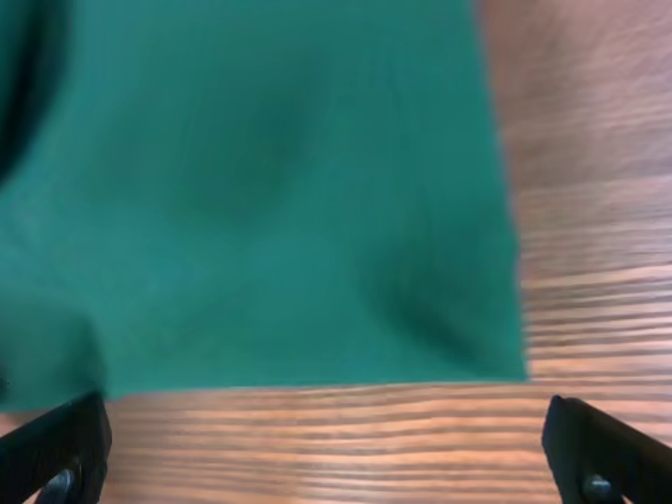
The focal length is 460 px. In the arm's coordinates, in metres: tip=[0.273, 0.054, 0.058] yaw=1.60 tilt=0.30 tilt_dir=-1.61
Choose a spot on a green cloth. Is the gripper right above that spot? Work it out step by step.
Green cloth: pixel (199, 203)
Spot straight below the gripper: (397, 276)
Gap right in the picture ≈ -0.075 m
Gap up in the picture ≈ 0.019 m
Picture right, in the arm's axes = (cos(yaw), sin(yaw)) = (cos(1.60), sin(1.60)) = (-0.029, 1.000)
Picture up, in the arm's axes = (-sin(yaw), cos(yaw)) = (-1.000, -0.029)
Move = gap right × picture right + gap up × picture up = -0.075 × (-0.029, 1.000) + 0.019 × (-1.000, -0.029) = (-0.017, -0.076) m
Goal = tip + move = (0.273, 0.054) + (-0.017, -0.076) = (0.256, -0.022) m
Length of the move = √((-0.017)² + (-0.076)²) = 0.078 m
Lined up (within 0.02 m)? 0.078 ≥ 0.02, so no
